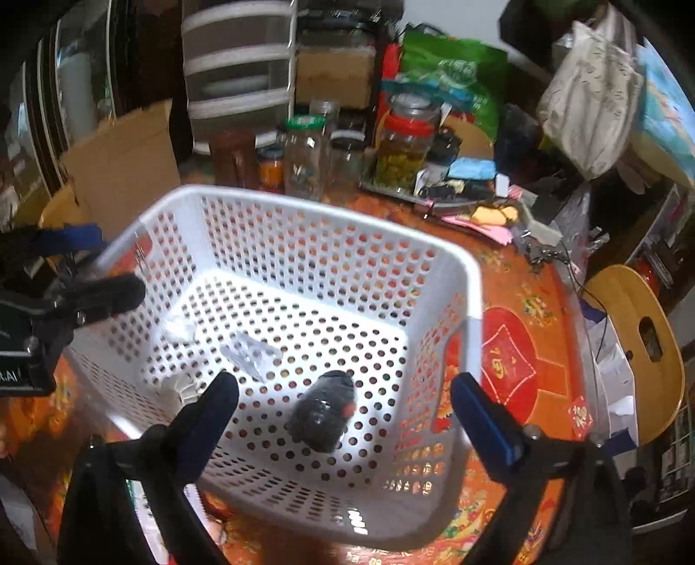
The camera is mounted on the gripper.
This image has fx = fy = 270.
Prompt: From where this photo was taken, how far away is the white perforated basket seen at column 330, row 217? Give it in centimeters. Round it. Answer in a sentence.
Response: The distance between the lens and the white perforated basket seen at column 330, row 217 is 22 centimeters.

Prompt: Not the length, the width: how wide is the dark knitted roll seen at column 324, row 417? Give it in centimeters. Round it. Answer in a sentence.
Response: The estimated width of the dark knitted roll seen at column 324, row 417 is 4 centimeters.

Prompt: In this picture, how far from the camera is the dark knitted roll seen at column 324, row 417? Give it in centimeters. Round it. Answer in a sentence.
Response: Seen from the camera, the dark knitted roll seen at column 324, row 417 lies at a depth of 20 centimeters.

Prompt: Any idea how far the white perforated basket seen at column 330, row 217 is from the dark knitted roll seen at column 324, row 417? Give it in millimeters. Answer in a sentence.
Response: The white perforated basket seen at column 330, row 217 and the dark knitted roll seen at column 324, row 417 sit about 164 millimeters from each other.

